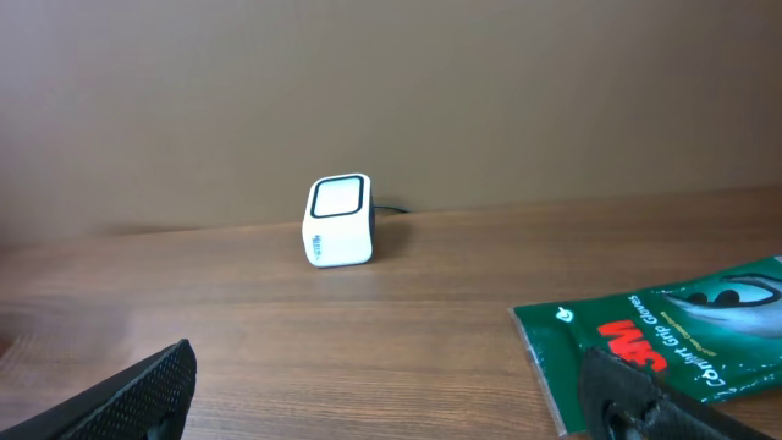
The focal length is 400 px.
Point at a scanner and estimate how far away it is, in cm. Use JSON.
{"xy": [336, 220], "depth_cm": 51.1}
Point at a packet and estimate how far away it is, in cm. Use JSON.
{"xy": [661, 336], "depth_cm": 31.1}
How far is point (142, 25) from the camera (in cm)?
58.9
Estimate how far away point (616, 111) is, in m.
0.531
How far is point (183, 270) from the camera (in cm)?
59.2
